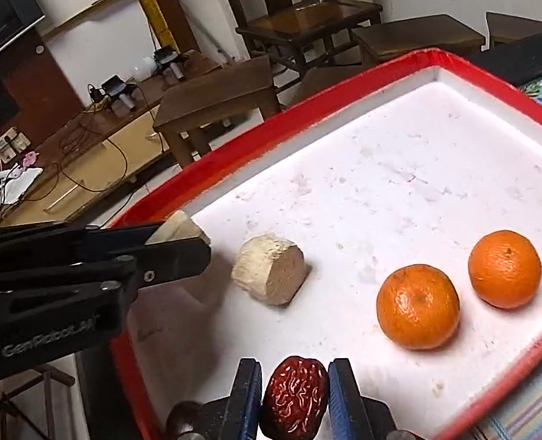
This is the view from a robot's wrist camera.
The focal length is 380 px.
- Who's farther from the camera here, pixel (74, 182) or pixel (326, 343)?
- Pixel (74, 182).
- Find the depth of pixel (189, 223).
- 190mm.
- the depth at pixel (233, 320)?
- 191mm.
